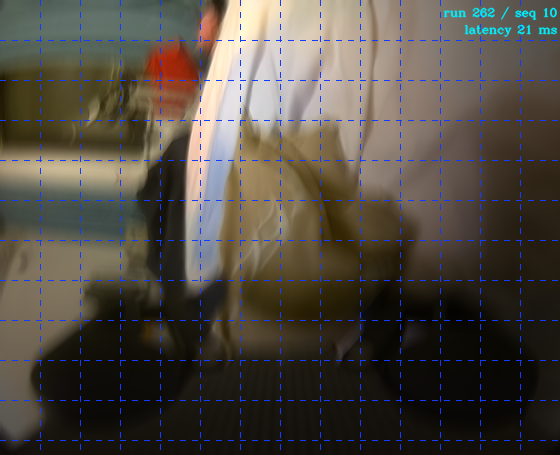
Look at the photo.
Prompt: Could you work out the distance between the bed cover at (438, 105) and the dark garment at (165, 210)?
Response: roughly 24.5 in

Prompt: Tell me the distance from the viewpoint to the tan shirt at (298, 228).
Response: Estimated at 4.3 in.

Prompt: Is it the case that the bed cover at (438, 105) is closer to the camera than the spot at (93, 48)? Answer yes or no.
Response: yes

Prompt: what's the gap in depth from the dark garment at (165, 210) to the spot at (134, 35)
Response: It's 15.9 in deeper.

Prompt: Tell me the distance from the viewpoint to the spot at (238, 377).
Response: It's about 2.0 in away.

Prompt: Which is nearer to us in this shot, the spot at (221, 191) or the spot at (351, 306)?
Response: The spot at (351, 306), it seems.

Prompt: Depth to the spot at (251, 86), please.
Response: Depth: 11.5 in.

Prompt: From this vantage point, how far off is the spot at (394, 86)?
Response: 4.6 in.

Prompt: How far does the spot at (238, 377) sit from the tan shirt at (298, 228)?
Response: Around 2.7 in.

